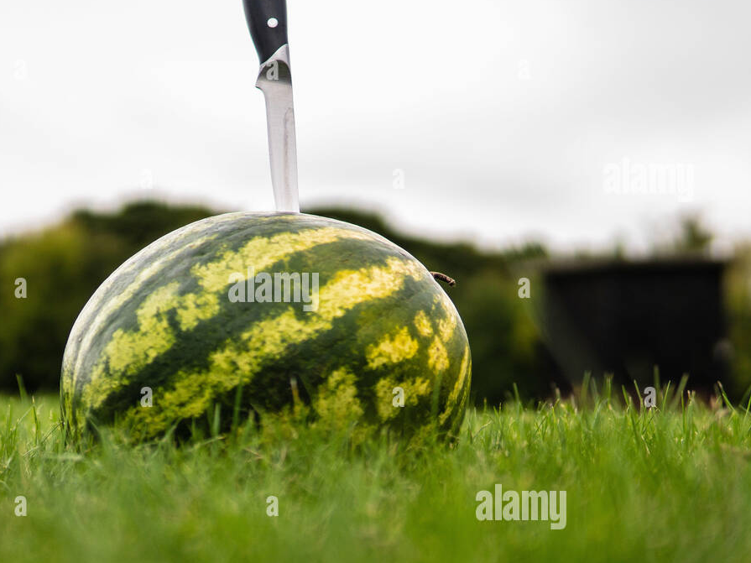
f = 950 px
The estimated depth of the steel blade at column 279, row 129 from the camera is 73 cm.
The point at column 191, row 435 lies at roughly 64 cm from the camera.
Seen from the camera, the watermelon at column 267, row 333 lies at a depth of 64 cm.
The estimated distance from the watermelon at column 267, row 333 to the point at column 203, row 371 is 5 cm.
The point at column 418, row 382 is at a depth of 66 cm.
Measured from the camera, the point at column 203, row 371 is 64 cm away.
